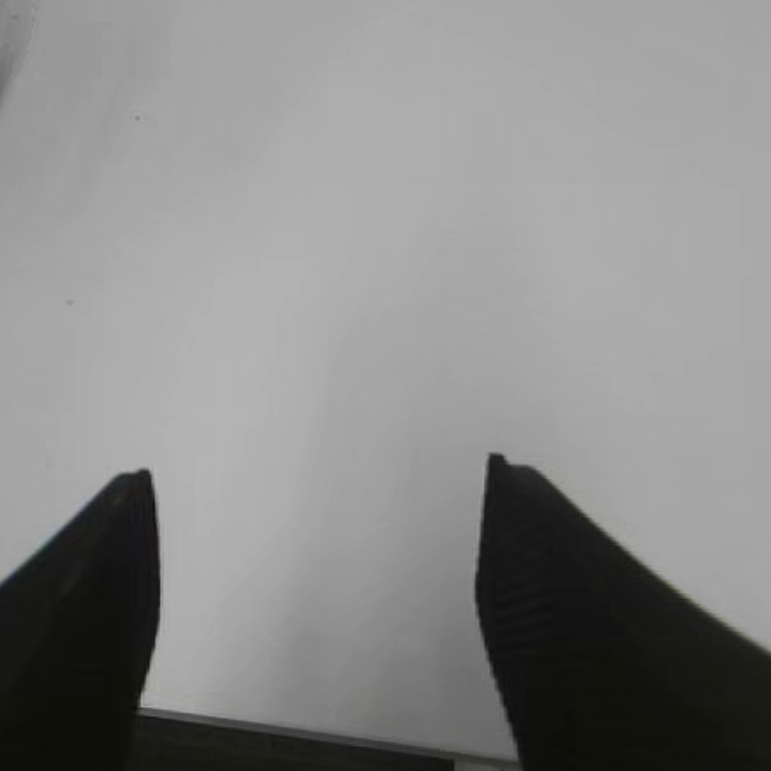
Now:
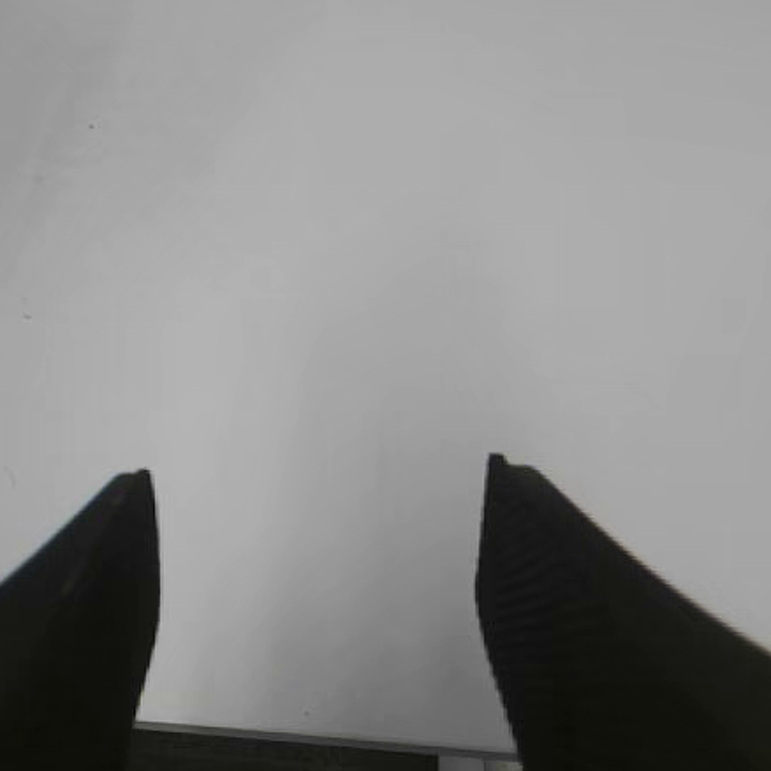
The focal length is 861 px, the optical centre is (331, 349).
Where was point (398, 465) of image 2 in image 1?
[424, 470]
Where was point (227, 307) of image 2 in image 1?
[262, 303]
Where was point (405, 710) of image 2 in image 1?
[419, 715]
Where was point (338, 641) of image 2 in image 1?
[356, 642]
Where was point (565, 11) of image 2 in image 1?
[615, 19]
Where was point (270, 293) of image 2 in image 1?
[304, 291]
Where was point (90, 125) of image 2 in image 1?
[135, 117]
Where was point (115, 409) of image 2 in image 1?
[147, 400]
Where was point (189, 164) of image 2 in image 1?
[230, 159]
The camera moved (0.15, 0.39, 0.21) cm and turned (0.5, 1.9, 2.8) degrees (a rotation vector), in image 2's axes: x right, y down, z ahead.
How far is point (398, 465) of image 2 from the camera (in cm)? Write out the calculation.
Match in image 1: (424, 470)
Lens distortion: small
With the camera's turn undone = (424, 470) rotated by (-0.5, -1.9, -2.8) degrees = (401, 473)
Disparity in y = 473 − 465 = 8 px, too small to triangulate
Estimated depth ≈ 37.1 cm
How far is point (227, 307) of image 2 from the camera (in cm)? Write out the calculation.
Match in image 1: (262, 303)
Lens distortion: small
With the camera's turn undone = (262, 303) rotated by (-0.5, -1.9, -2.8) degrees = (231, 315)
Disparity in y = 315 − 307 = 8 px, too small to triangulate
Estimated depth ≈ 41.6 cm
